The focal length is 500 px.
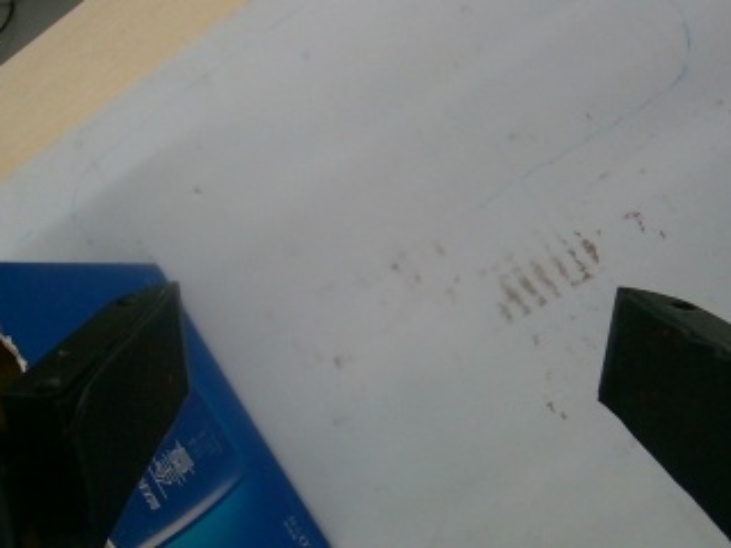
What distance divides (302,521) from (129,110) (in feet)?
1.007

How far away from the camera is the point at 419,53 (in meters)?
0.323

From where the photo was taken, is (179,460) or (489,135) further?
(489,135)

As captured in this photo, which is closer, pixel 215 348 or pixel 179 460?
pixel 179 460

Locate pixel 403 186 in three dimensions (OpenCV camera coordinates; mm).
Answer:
(24, -58, 328)

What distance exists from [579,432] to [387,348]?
0.135 meters

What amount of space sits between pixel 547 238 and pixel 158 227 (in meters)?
0.263

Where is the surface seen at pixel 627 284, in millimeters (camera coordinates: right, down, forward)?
(164, 7, 319)

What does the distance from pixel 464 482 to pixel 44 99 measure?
401 millimetres

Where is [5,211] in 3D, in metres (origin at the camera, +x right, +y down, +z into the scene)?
(-0.266, -0.046, 0.352)

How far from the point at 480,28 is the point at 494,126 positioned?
63mm

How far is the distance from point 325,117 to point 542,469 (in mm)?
273

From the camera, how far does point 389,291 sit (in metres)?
0.331

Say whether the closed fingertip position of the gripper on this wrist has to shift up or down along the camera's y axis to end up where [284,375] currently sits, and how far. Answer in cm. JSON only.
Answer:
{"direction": "down", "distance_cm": 6.2}

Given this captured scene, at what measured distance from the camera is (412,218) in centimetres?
32.8

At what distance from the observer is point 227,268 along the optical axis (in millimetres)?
340

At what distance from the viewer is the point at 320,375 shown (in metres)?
0.337

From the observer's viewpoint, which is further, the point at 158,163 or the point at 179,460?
the point at 158,163

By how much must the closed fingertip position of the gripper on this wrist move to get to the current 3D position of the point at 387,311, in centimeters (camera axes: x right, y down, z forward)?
(1.0, 1.7, 21.8)

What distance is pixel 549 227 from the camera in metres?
0.321

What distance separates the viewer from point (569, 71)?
12.44 inches

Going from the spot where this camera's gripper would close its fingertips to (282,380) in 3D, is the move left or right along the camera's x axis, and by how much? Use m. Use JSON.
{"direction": "left", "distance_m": 0.062}

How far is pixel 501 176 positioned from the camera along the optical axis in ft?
1.057

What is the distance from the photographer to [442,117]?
12.75 inches

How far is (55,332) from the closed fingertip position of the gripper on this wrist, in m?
0.171
